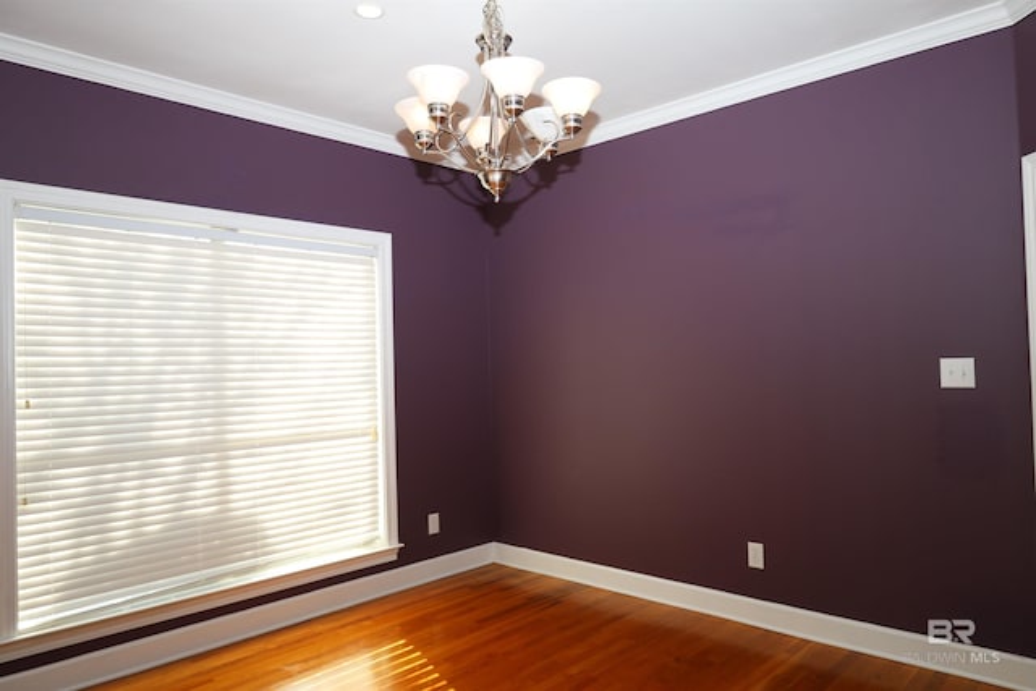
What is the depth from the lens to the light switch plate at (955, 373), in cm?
283.6
